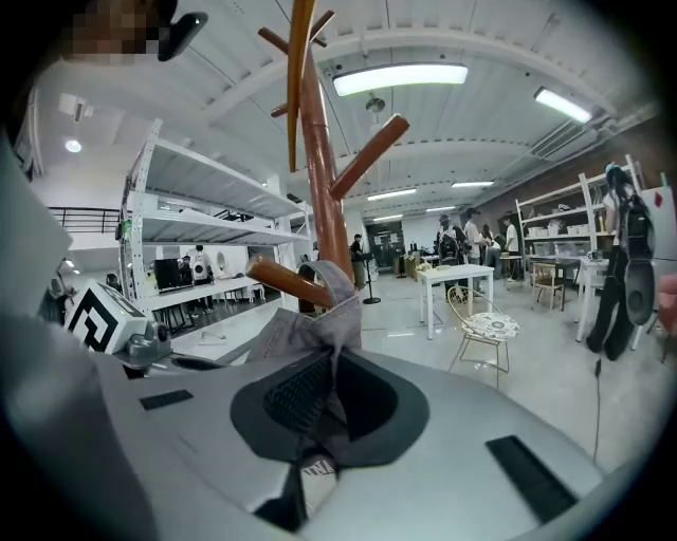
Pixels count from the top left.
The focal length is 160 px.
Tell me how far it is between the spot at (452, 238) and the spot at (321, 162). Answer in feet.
10.0
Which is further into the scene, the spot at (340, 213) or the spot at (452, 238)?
spot at (452, 238)
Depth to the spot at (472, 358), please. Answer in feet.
3.7
